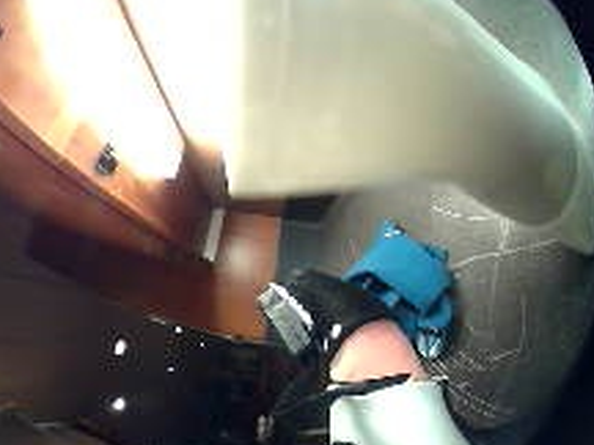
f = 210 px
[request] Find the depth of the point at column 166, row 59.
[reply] 340 millimeters
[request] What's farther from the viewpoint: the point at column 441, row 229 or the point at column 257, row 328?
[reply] The point at column 257, row 328
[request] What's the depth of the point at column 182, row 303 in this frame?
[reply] 1016 millimeters
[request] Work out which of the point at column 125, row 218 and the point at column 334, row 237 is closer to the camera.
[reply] The point at column 125, row 218
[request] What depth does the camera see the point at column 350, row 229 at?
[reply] 732 millimeters
